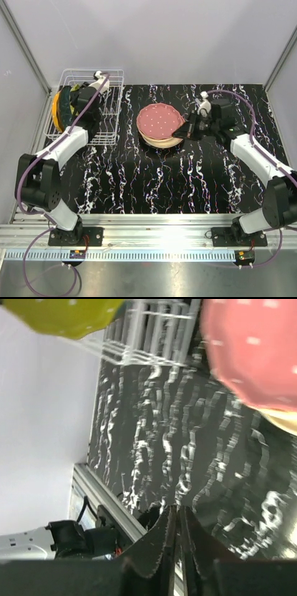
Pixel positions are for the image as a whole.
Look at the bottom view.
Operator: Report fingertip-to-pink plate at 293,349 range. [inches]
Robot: About 6.4 inches.
